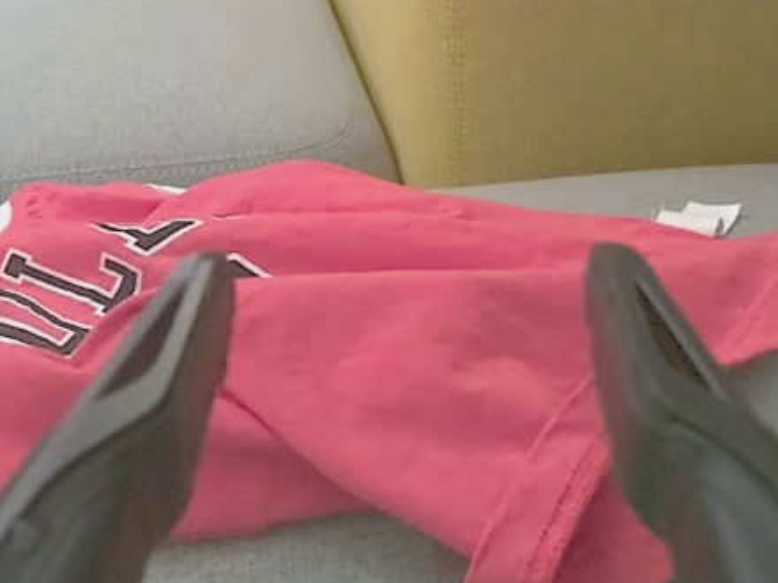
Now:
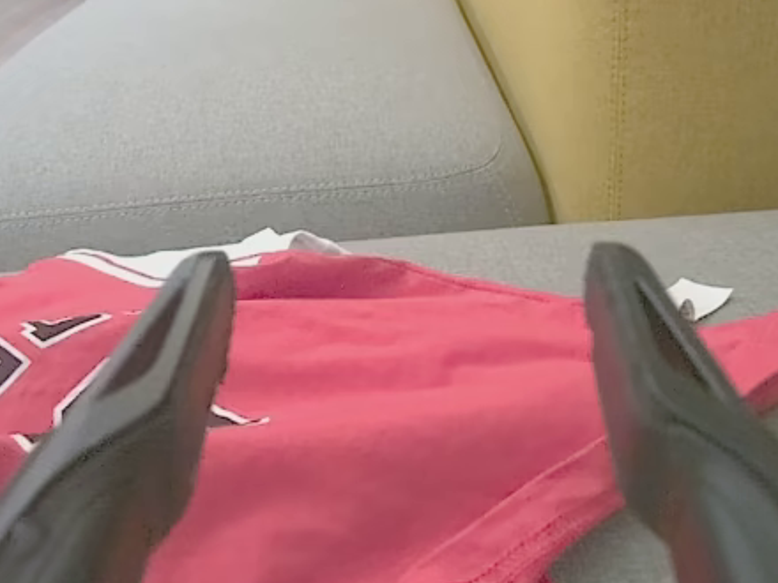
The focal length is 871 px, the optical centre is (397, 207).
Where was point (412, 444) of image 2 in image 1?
hidden
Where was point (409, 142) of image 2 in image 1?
[255, 117]
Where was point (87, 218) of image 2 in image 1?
out of view
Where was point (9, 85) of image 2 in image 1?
out of view
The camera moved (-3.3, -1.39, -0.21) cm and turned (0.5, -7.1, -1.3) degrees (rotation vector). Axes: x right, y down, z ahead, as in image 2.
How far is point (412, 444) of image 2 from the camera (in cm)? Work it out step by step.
In image 1: hidden, so can't triangulate
Depth by eye ≈ 24.4 cm
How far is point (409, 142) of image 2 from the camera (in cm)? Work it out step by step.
In image 1: (255, 117)
Lens distortion: small
Corrected for the turn = (255, 117) rotated by (-0.5, 7.1, 1.3) degrees = (366, 124)
Disparity in x = 366 − 409 = -43 px
Pixels from centre = 366 − 397 = -31 px
Depth = (focal length × move right − pixels from centre × move ahead) / disparity = (871 × (-3.3) − (-31) × (-0.21)) / (-43) = (-2874.3 − 6.51) / (-43) = -2880.81 / (-43) = 67.0 cm
